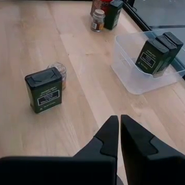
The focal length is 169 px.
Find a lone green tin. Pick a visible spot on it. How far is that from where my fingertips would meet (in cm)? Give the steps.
Where the fingertips would meet: at (118, 120), depth ≈ 10.9 cm
Lone green tin: at (43, 91), depth ≈ 29.0 cm
Forward = object depth − fingertip depth = 29.0 − 10.9 = 18.1 cm
Right of the fingertips ≈ -11.2 cm
Down from the fingertips ≈ -2.0 cm
Distance = √(forward² + right² + down²) = √(18.1² + (-11.2)² + (-2.0)²) = 21.4 cm
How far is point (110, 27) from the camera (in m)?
0.56
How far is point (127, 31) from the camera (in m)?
0.59
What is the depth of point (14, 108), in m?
0.33
